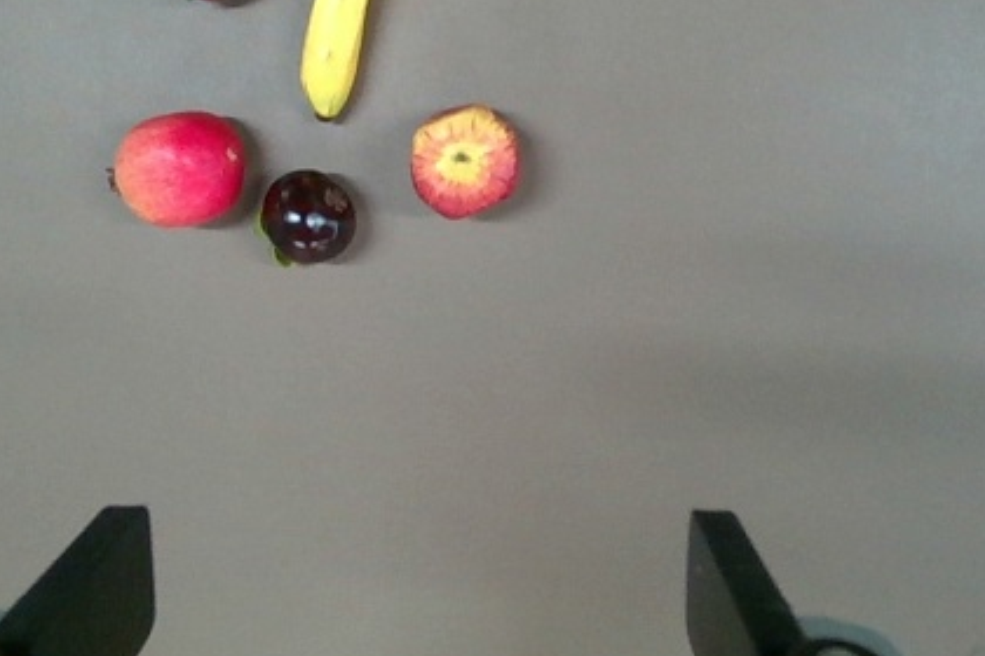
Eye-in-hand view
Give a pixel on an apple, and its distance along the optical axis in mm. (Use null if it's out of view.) x=463, y=160, 540mm
